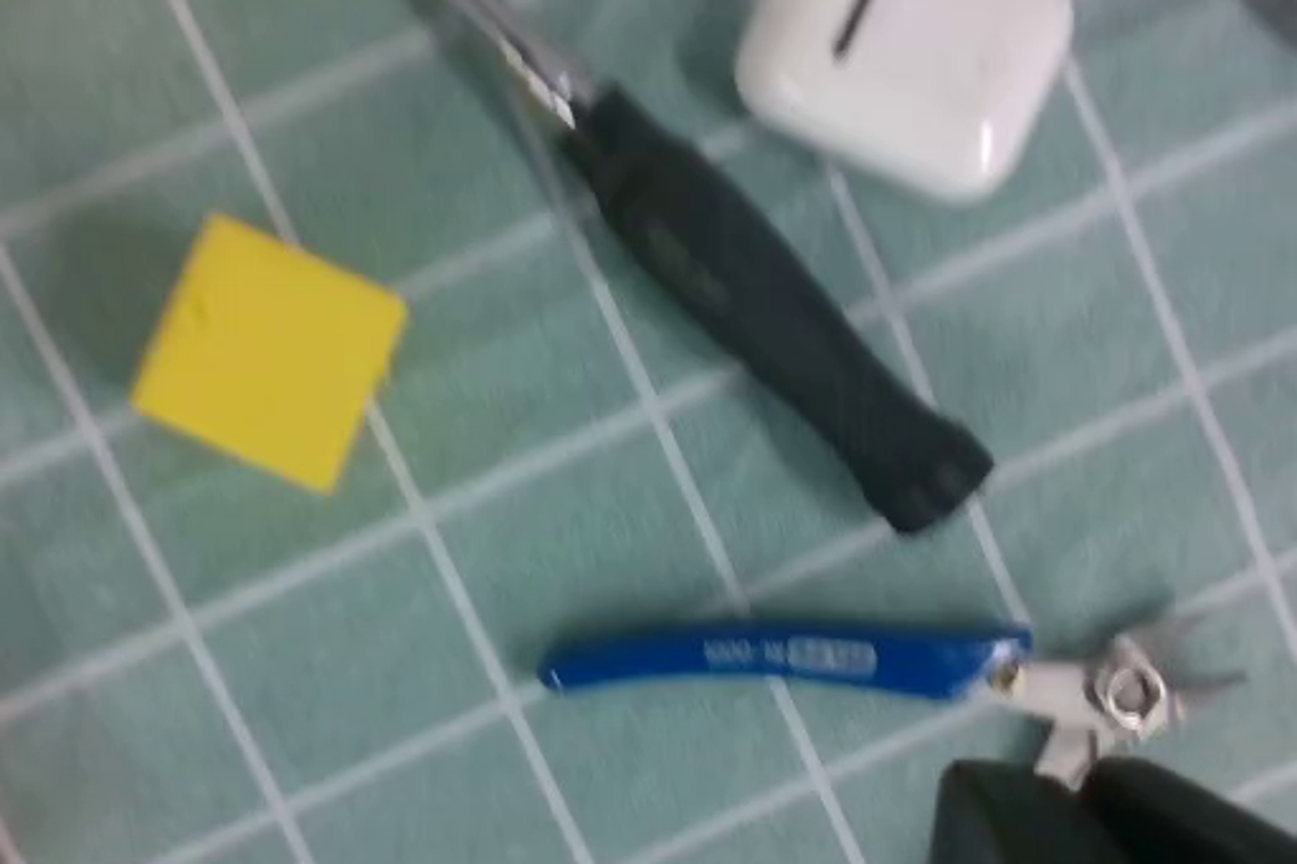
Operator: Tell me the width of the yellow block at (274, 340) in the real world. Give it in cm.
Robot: 3.4
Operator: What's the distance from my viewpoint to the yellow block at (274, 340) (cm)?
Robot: 24.4
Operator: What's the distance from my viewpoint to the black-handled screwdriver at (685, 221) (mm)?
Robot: 265
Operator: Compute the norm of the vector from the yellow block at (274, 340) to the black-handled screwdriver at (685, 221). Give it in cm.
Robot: 7.5
